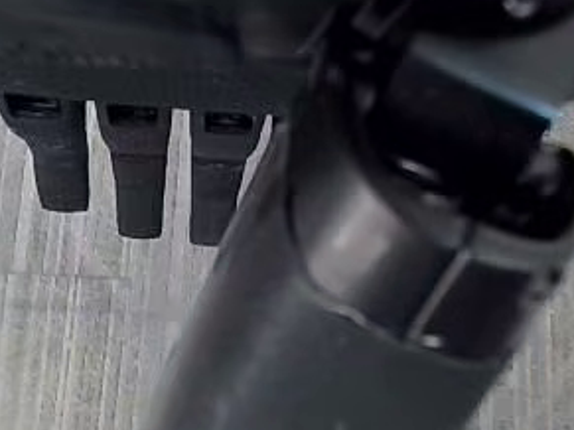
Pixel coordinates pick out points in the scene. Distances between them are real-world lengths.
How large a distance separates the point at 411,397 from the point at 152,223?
4.84 inches

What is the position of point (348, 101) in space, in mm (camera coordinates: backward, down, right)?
(-57, -10, 6)

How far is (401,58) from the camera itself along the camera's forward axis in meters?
0.054

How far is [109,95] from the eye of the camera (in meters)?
0.082

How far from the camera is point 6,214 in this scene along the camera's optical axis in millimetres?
621

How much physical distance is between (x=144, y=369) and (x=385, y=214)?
0.582 metres

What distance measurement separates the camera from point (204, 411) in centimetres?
6.6

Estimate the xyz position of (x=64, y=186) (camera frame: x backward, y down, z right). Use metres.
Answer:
(-0.136, -0.007, -0.052)

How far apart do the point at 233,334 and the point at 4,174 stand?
2.120 ft

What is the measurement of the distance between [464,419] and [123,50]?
0.052 m

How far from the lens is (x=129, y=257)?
617 mm

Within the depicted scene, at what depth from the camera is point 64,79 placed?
0.076 metres

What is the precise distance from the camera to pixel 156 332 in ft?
1.969

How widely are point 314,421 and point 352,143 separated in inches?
1.14

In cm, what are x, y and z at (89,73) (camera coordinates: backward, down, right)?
(-7.4, -1.8, -2.5)

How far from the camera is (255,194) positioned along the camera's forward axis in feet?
0.217

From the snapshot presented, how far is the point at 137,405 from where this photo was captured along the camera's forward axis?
58.2 cm
